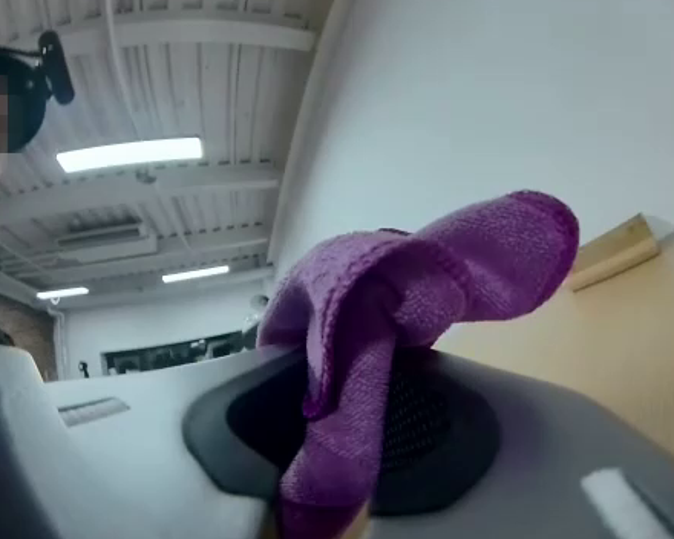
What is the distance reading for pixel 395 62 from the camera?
805 millimetres

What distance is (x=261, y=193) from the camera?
312.4 centimetres

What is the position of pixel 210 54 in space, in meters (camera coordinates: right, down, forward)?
(-0.989, -1.549, 1.167)

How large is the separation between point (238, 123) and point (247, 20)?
107.4cm

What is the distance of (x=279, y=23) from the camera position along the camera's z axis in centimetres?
100.1

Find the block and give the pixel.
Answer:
(613, 254)

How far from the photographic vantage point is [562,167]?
17.03 inches

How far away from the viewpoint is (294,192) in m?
2.466

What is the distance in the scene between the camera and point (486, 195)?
27.03 inches

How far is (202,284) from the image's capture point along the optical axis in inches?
169.46

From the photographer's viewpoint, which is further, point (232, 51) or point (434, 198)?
point (232, 51)

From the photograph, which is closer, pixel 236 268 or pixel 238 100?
pixel 238 100

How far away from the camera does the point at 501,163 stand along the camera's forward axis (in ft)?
1.961

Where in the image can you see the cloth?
[414, 288]

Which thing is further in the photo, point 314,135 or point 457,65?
point 314,135

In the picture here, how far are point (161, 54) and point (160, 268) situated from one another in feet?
12.636

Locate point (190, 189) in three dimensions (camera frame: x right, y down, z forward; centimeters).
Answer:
(-160.6, -81.9, 220.7)

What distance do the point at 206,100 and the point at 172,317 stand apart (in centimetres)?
397.2

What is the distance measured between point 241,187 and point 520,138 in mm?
2629
